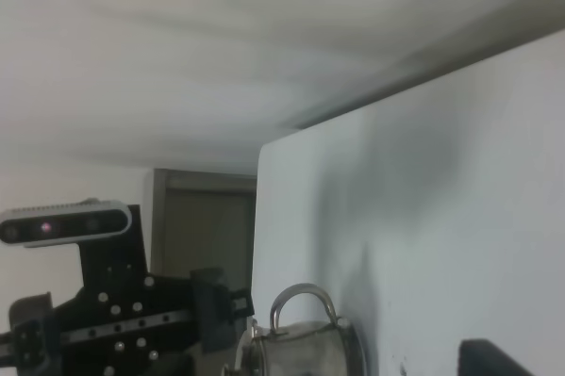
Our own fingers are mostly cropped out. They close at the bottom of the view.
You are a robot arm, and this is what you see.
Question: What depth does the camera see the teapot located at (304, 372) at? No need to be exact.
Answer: 46 centimeters.

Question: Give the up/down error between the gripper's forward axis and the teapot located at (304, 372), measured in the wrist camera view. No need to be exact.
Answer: Down 21 centimeters.

